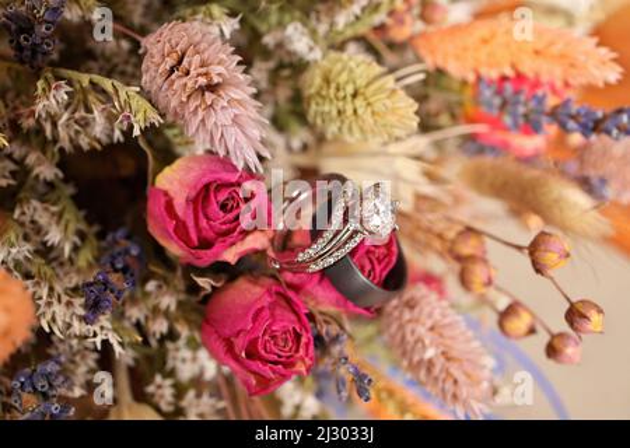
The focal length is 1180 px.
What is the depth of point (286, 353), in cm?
20.3
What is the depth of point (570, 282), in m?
0.228
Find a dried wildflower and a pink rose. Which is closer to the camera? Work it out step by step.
Dried wildflower: at (515, 55), depth ≈ 23.3 cm
Pink rose: at (203, 210), depth ≈ 20.0 cm
Compare the depths: 20.0 < 23.3
Closer to the camera: pink rose
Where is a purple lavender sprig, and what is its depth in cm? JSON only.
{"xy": [112, 276], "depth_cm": 20.4}
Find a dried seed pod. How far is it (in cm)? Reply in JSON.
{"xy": [548, 252], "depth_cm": 21.1}
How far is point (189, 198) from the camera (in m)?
0.201
